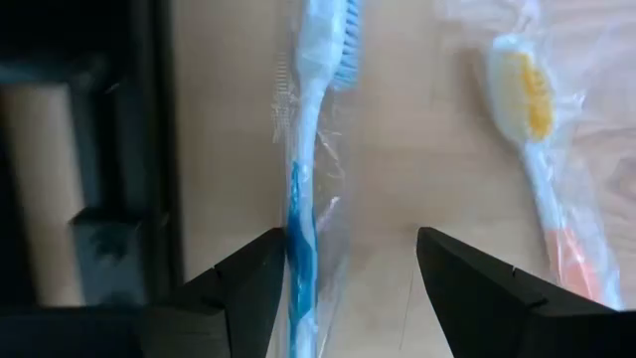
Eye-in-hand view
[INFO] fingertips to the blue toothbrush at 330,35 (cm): 6.5
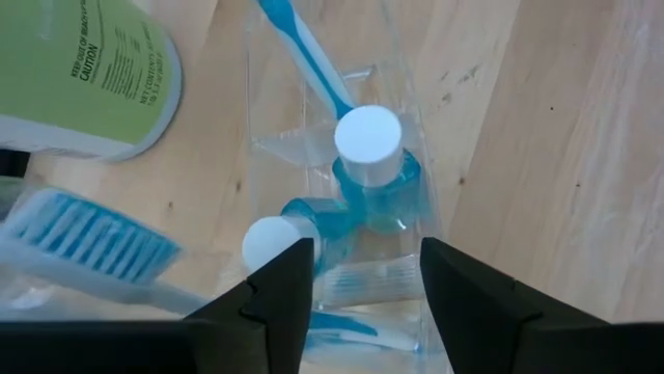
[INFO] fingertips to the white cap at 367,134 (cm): 3.8
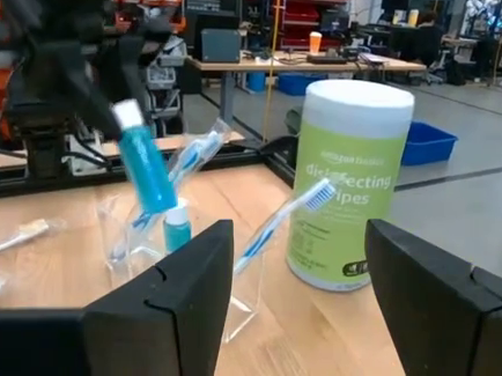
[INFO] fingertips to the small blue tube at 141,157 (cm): 21.0
